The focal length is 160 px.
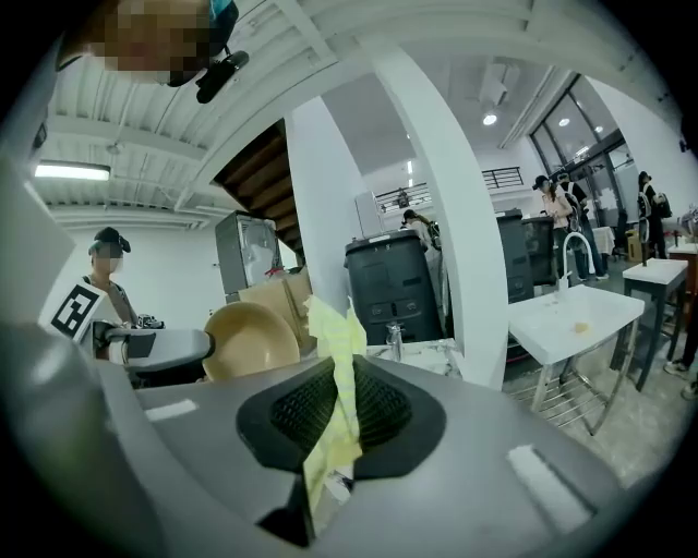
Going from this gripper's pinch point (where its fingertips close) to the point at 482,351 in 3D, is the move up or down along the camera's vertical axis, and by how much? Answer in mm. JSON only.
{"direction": "down", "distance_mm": 284}

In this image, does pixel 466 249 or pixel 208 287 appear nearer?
pixel 466 249

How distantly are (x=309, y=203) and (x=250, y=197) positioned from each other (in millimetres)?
1780

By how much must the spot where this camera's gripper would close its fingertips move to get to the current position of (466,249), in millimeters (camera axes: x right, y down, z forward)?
(485, -162, 466)

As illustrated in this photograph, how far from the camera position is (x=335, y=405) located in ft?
0.312

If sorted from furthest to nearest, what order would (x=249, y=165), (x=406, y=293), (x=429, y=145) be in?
(x=249, y=165) → (x=406, y=293) → (x=429, y=145)

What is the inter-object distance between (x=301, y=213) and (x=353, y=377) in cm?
118.1

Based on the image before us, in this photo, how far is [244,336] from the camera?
0.534 ft

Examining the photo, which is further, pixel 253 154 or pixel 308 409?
pixel 253 154

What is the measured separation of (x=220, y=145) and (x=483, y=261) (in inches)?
92.39

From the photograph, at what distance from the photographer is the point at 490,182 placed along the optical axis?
3.243 m

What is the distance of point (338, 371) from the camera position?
0.097 metres

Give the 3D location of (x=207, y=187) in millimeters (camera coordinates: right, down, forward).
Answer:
(-2022, -1279, 1785)

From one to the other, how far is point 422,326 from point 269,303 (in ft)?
3.341

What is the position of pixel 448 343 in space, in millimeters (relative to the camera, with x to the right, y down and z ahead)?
(386, 258, 542)

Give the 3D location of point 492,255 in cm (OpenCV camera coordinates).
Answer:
(58.5, -8.3, 53.4)

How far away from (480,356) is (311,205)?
1.365m

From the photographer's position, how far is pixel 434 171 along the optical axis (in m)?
0.578

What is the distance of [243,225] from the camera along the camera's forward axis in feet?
5.118

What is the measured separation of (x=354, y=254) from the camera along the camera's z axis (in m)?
1.102

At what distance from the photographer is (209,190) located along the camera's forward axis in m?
1.862

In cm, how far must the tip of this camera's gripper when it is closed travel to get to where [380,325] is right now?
102.4

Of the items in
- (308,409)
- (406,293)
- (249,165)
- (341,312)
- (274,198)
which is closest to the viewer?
(308,409)

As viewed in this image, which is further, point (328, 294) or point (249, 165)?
point (249, 165)

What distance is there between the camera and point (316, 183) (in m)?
1.294

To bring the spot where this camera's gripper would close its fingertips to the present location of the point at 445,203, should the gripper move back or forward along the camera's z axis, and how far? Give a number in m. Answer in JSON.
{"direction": "forward", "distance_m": 0.475}

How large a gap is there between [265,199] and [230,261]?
1.130 meters
